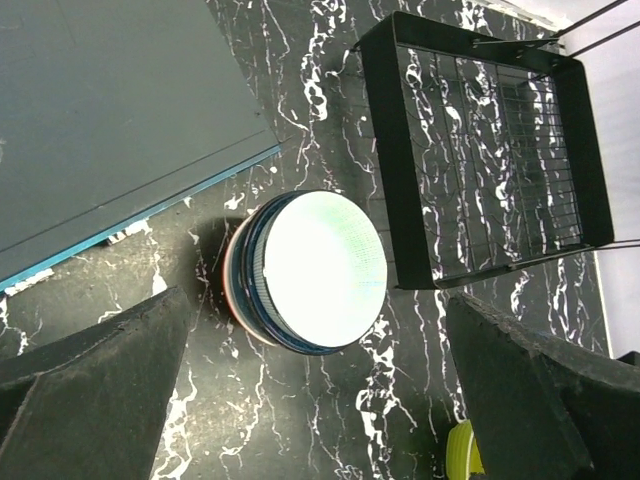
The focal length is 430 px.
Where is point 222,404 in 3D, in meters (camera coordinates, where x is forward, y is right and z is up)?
(0.362, -0.082, -0.138)

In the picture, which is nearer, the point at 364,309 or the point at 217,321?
the point at 364,309

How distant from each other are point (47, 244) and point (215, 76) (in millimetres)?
178

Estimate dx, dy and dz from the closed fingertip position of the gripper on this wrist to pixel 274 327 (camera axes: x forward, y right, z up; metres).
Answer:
(0.139, -0.029, -0.039)

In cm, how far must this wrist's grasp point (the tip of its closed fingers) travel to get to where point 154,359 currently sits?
5.6

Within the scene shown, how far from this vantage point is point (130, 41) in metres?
0.32

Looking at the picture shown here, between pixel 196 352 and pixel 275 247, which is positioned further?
pixel 196 352

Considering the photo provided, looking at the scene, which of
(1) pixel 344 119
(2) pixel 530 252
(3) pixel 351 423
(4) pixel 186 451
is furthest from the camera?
(2) pixel 530 252

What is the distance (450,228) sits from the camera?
545mm

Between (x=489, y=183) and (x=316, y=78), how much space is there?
29.3 cm

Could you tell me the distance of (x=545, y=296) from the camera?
0.64 meters

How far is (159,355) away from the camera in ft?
0.40

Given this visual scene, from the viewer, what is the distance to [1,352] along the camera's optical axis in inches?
11.28

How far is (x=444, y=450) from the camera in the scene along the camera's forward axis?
1.618 feet

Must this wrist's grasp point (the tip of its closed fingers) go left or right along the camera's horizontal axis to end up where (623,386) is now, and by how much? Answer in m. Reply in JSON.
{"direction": "right", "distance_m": 0.049}

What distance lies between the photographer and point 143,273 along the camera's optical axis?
1.120 feet

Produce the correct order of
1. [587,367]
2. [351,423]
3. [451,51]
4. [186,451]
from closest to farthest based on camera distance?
[587,367] < [186,451] < [351,423] < [451,51]

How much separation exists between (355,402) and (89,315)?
26.0 centimetres

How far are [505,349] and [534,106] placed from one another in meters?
0.70

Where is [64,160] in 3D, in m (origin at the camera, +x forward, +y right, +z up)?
(0.283, -0.167, 0.052)

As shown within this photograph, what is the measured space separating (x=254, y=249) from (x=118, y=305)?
12.5cm

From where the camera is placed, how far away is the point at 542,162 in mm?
683

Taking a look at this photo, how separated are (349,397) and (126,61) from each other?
0.35m

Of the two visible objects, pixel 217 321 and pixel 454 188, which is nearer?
pixel 217 321

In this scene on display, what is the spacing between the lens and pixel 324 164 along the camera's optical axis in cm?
45.0

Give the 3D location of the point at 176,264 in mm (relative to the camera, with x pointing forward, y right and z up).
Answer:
(356, -118, -20)

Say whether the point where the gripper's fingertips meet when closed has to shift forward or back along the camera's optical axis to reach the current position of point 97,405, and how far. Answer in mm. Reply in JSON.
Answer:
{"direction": "back", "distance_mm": 60}
